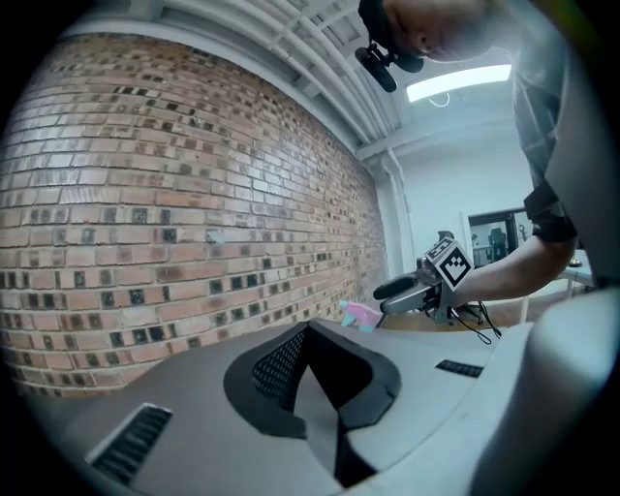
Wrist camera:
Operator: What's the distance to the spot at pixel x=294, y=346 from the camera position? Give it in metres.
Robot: Roughly 0.085 m.
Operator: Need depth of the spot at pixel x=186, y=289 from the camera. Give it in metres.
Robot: Roughly 0.378 m.
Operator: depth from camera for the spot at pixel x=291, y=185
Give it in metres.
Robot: Roughly 0.806 m.
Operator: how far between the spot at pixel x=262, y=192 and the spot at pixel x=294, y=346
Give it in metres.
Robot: Roughly 0.686 m.
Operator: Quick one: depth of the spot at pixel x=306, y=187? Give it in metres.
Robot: Roughly 0.912 m.
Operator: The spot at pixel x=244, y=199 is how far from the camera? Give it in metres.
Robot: Roughly 0.580 m.
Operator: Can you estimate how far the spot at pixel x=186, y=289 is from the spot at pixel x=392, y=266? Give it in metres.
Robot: Roughly 2.677 m.
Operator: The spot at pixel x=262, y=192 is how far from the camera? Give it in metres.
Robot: Roughly 0.651 m.
